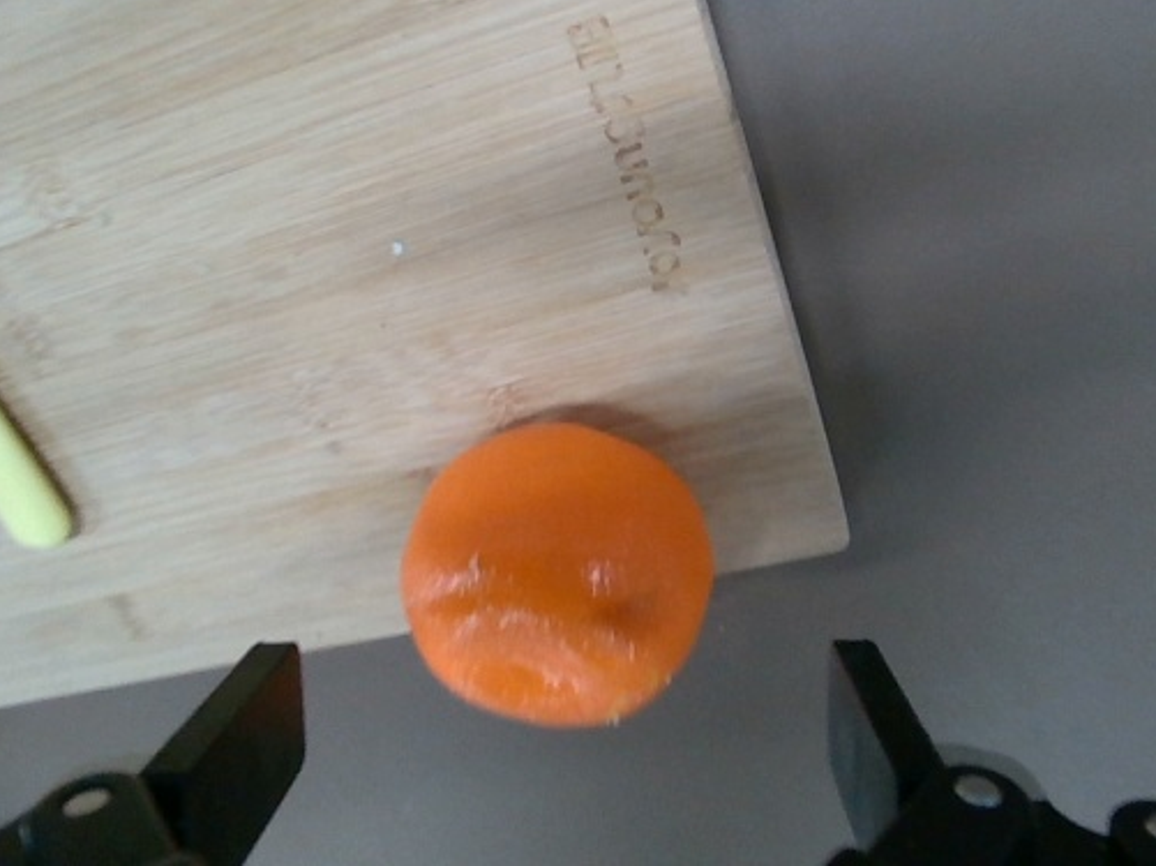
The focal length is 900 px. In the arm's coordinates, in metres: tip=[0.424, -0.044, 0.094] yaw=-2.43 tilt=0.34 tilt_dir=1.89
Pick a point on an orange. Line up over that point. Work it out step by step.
Orange: at (557, 564)
Where the gripper would land: (599, 537)
Error right in the picture ~ -0.008 m
Error up in the picture ~ -0.003 m
Picture right, in the arm's axes = (cos(yaw), sin(yaw)) = (cos(-2.43), sin(-2.43)) = (-0.757, -0.653)
Picture up, in the arm's axes = (-sin(yaw), cos(yaw)) = (0.653, -0.757)
Move = error right * picture right + error up * picture up = -0.008 * (-0.757, -0.653) + (-0.003) * (0.653, -0.757) = (0.004, 0.007) m
Goal = tip + move = (0.424, -0.044) + (0.004, 0.007) = (0.428, -0.037) m
Distance to move = sqrt(0.004**2 + 0.007**2) = 0.008 m
Lined up before moving (within 0.02 m)? 0.008 < 0.02, so yes
